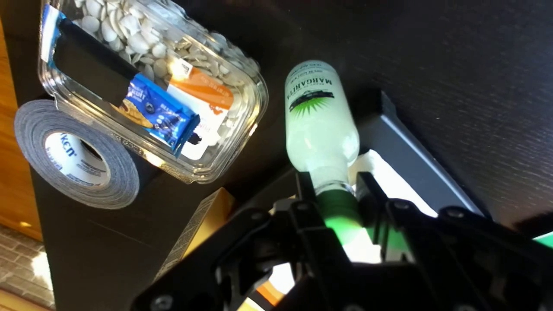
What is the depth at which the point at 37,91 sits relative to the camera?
374 millimetres

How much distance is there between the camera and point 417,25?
25.9 cm

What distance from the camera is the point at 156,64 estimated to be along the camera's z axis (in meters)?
0.253

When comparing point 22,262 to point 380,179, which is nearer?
point 380,179

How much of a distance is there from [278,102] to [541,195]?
28.3 cm

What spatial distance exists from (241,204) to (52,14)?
0.258 meters

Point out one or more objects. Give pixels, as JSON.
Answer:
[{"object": "glass bottle", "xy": [322, 125]}]

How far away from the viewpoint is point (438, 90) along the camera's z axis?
0.932ft

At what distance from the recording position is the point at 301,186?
14.8 centimetres

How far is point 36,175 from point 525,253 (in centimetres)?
57.9

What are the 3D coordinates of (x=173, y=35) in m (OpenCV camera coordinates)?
(-0.081, -0.094, 0.243)

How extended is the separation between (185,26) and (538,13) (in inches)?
10.54

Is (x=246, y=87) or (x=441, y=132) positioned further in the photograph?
(x=441, y=132)

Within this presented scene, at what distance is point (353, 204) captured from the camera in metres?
0.157

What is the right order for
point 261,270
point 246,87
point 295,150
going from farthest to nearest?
point 246,87, point 295,150, point 261,270

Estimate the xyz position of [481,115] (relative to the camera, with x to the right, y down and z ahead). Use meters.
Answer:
(0.184, -0.039, 0.289)

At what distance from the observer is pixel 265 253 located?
0.389ft

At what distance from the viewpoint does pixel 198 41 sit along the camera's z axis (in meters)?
0.245
